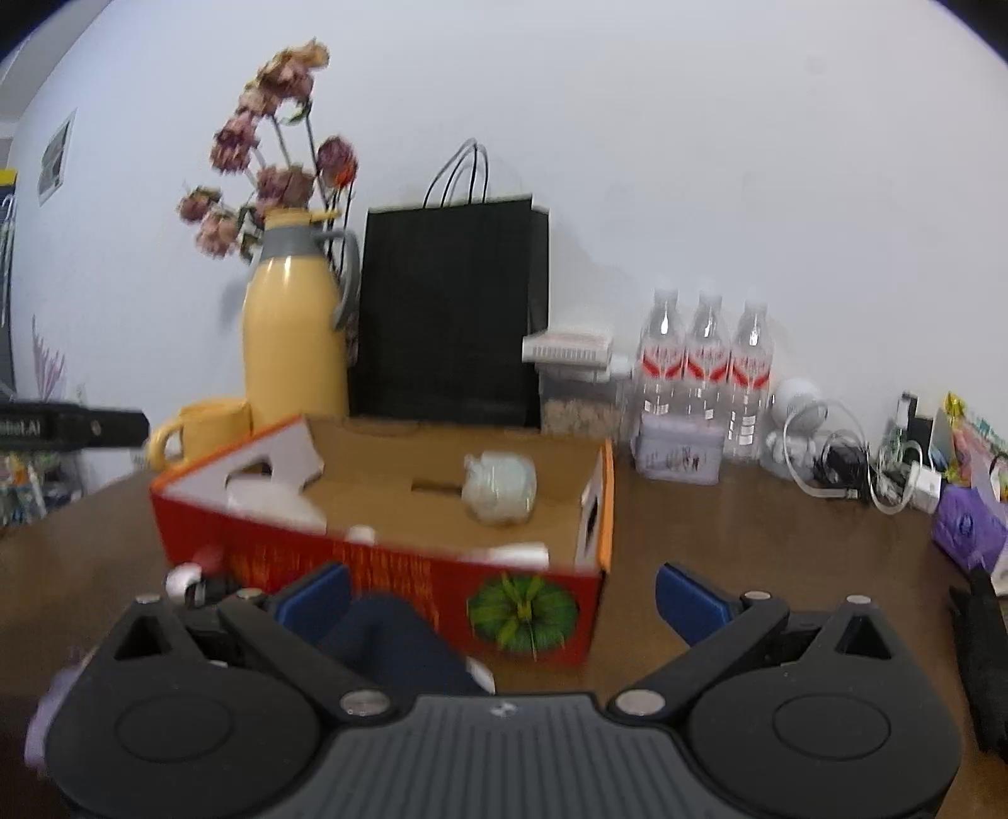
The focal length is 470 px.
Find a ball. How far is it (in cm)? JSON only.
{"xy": [500, 486], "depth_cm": 38.5}
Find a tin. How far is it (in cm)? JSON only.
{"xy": [677, 453], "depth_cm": 52.7}
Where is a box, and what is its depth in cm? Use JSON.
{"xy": [378, 572], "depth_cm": 24.3}
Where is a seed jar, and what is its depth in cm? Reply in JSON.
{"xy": [580, 409], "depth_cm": 55.3}
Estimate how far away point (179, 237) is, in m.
0.814
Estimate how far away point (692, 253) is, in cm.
57.1
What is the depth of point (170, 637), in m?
0.063
